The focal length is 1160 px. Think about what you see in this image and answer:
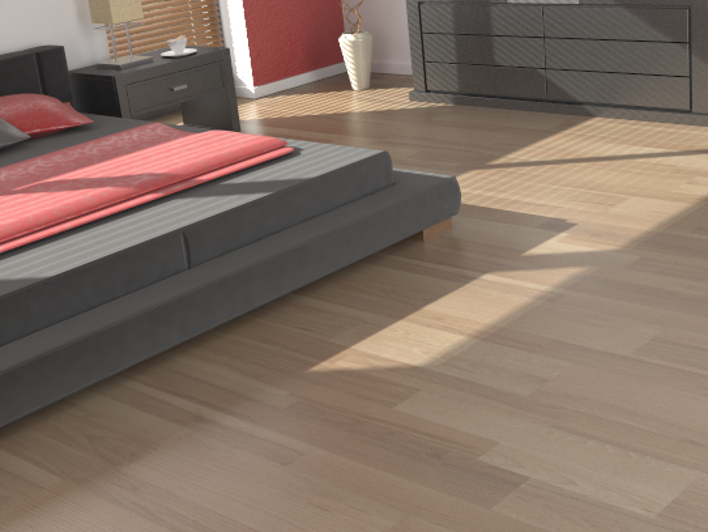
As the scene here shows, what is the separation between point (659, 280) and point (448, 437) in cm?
108

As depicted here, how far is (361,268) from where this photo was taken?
379cm

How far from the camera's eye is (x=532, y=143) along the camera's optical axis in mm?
5087

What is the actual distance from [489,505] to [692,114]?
3176 millimetres

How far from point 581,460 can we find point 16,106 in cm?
313

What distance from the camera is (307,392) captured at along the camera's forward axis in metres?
2.97

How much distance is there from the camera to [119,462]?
108 inches

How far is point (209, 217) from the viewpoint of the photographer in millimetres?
3442

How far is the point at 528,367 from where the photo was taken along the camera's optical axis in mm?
2965

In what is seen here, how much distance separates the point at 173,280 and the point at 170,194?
1.64ft

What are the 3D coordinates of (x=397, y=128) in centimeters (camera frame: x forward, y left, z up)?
(560, -21, 67)

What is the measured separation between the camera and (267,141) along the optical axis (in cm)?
409

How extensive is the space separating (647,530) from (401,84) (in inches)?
184

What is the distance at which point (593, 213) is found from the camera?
4.08 metres

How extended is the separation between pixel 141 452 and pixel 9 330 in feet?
1.73

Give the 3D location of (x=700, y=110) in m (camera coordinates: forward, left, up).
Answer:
(5.06, -1.53, 0.69)

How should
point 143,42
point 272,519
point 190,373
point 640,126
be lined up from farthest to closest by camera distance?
1. point 143,42
2. point 640,126
3. point 190,373
4. point 272,519

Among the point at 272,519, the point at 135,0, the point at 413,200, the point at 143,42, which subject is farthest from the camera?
the point at 143,42

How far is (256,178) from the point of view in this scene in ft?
12.5

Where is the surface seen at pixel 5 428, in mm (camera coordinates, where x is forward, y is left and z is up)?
(2967, 878, -408)

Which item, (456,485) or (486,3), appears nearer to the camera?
(456,485)

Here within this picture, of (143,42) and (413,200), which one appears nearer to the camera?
(413,200)

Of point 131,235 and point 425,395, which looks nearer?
point 425,395
